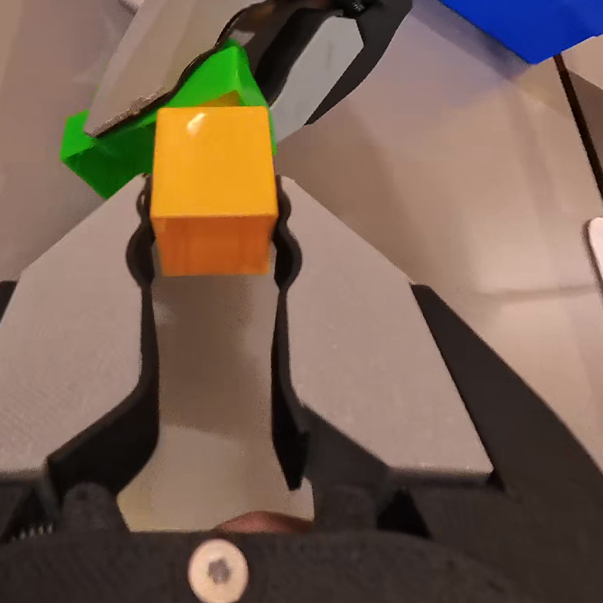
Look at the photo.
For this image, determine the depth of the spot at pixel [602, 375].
~39.5 centimeters.
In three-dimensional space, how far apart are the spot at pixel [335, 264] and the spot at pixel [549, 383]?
~29.4 centimeters.
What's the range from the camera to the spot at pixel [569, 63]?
~54.4 centimeters.
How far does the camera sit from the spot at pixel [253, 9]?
~14.3 centimeters.
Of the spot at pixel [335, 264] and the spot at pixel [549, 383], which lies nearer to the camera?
The spot at pixel [335, 264].
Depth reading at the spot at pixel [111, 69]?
~13.1 centimeters.
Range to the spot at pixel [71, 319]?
~8.1 centimeters.
